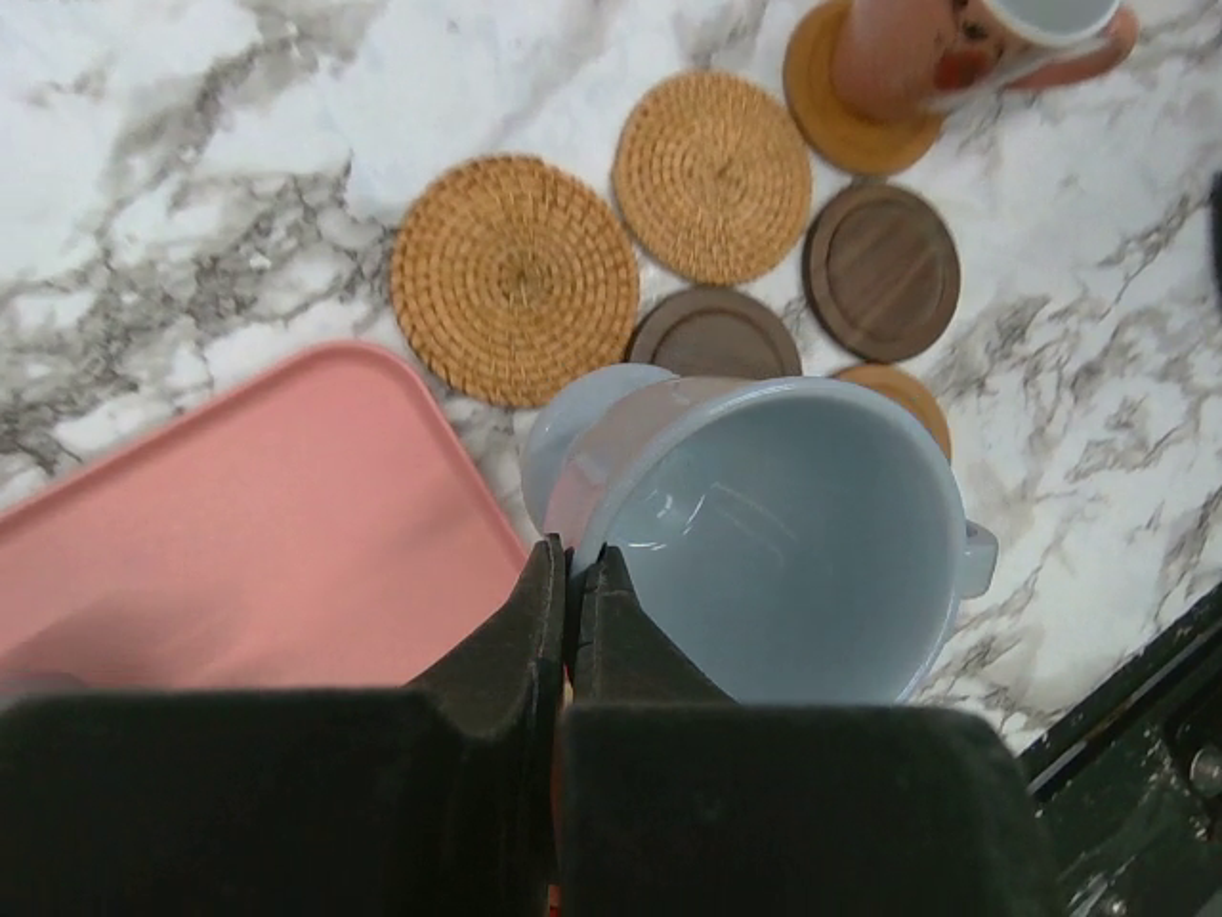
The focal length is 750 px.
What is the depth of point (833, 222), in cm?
36.3
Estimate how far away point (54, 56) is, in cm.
27.6
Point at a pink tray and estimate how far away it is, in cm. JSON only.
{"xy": [308, 533], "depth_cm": 30.0}
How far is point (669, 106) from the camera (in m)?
0.340
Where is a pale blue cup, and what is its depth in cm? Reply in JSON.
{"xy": [783, 514], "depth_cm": 18.2}
